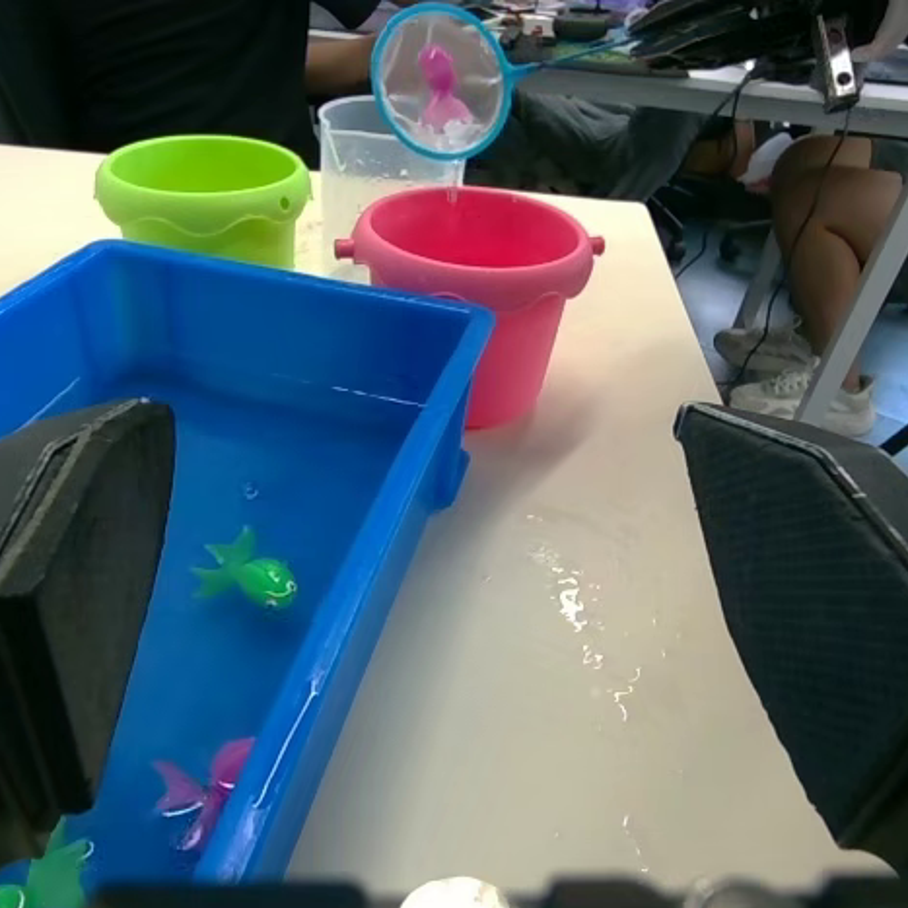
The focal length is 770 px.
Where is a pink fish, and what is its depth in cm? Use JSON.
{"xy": [185, 796], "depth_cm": 20.5}
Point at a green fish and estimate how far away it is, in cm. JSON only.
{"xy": [263, 578], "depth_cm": 26.2}
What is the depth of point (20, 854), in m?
0.07
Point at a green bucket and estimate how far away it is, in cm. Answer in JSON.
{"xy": [177, 205], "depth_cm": 37.0}
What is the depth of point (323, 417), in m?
0.35
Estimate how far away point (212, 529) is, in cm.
28.9
